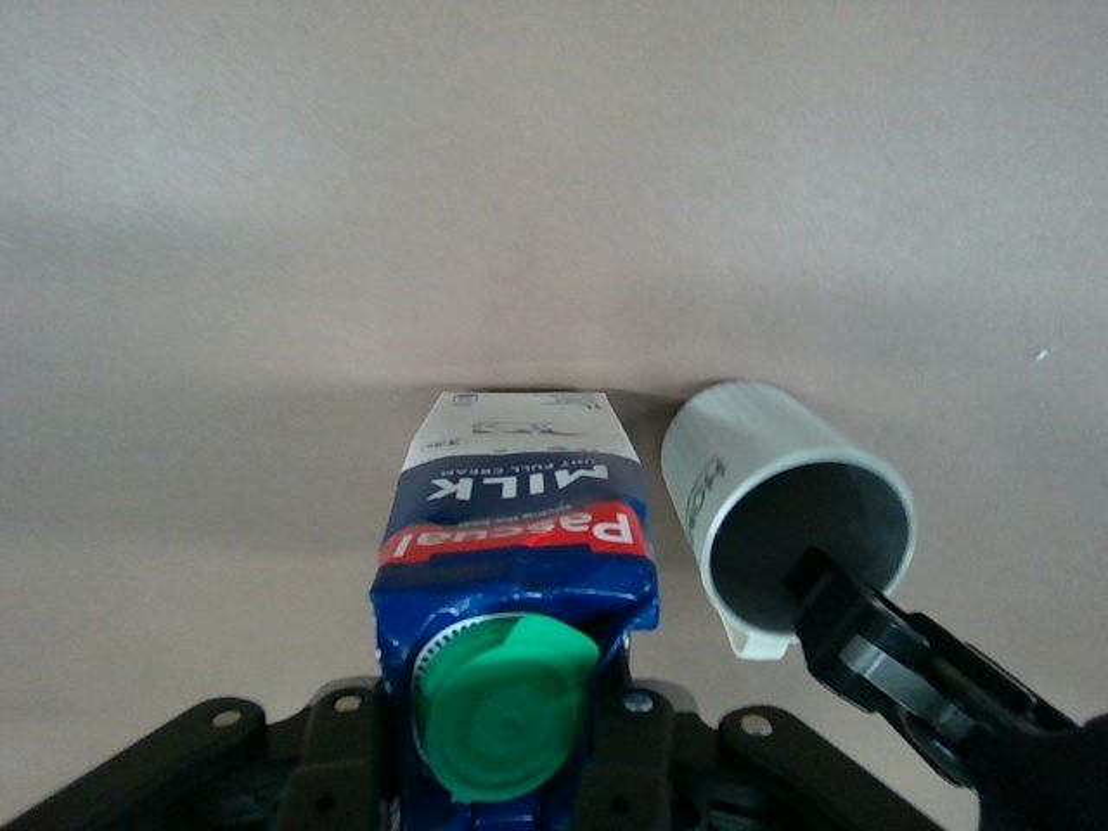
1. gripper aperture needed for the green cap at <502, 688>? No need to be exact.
0.03 m
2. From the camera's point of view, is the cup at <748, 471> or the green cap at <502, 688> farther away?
the cup
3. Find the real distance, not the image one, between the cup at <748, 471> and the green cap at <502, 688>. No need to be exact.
0.14 m
